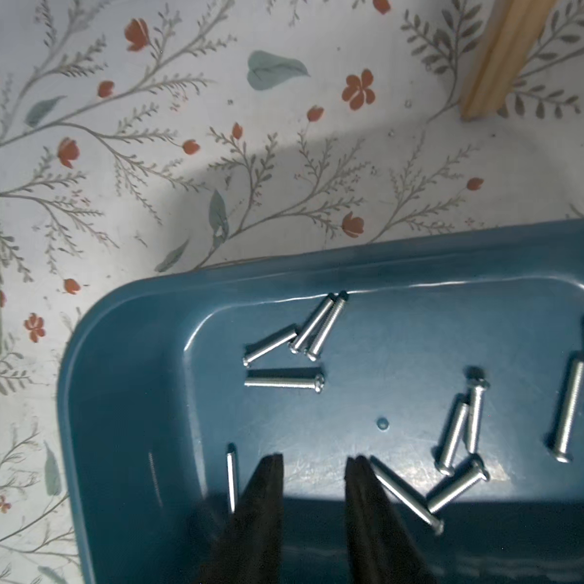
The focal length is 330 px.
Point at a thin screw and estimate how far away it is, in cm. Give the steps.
Position in the image: (475, 473)
Opposite edges: (436, 512), (483, 464)
Size in the image = √((483 − 436)² + (512 − 464)²) = 67 px
Physical size ≈ 3.4 cm
Distance = focal length × physical size / size in the image = 330 × 3.4 / 67 = 16.7 cm
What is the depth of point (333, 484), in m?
0.18
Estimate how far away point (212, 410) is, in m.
0.18
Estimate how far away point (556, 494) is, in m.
0.15
